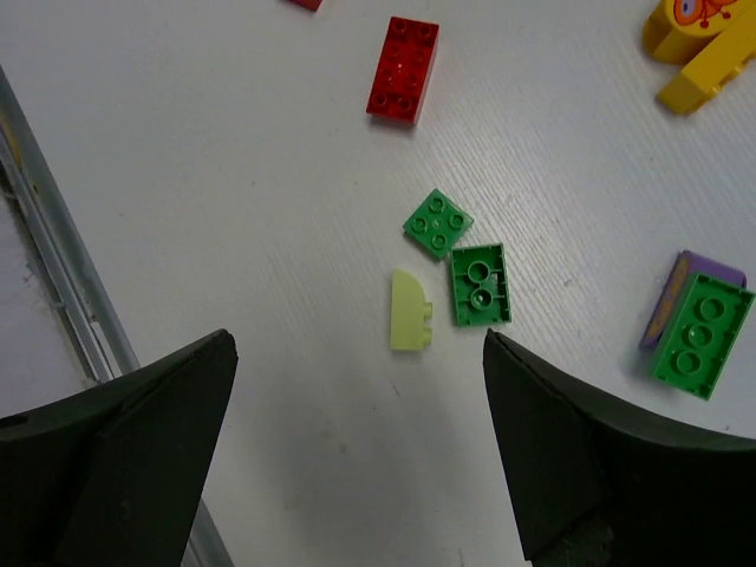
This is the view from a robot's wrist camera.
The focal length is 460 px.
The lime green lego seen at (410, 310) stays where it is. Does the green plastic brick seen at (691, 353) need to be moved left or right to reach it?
left
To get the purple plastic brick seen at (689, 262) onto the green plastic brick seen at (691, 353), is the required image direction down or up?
down
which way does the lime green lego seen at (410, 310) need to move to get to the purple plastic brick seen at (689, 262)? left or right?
right
